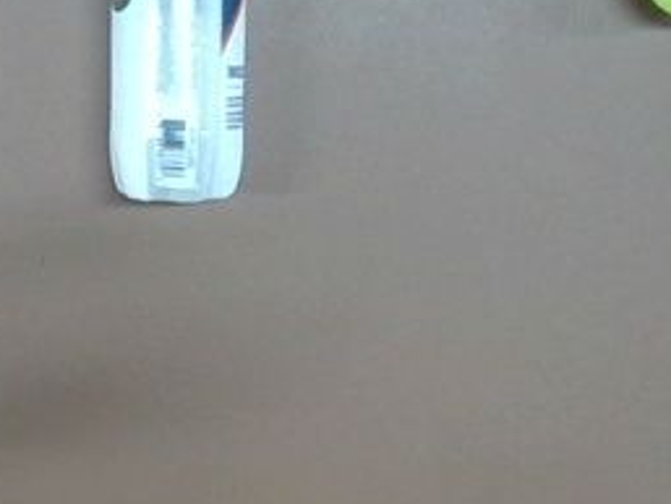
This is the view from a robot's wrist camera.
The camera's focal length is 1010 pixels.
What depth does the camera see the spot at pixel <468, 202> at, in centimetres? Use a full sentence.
The estimated depth of the spot at pixel <468, 202> from the camera is 63 centimetres.

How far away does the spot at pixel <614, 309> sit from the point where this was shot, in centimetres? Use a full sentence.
The spot at pixel <614, 309> lies at roughly 65 centimetres from the camera.

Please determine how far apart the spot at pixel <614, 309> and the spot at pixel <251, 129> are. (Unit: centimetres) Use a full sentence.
The actual distance between the spot at pixel <614, 309> and the spot at pixel <251, 129> is close to 25 centimetres.

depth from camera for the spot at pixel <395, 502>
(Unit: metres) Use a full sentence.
In this image, the depth of the spot at pixel <395, 502> is roughly 0.66 metres.

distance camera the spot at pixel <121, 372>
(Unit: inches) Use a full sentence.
The spot at pixel <121, 372> lies at roughly 25 inches from the camera.

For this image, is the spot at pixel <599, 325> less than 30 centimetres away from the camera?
No.

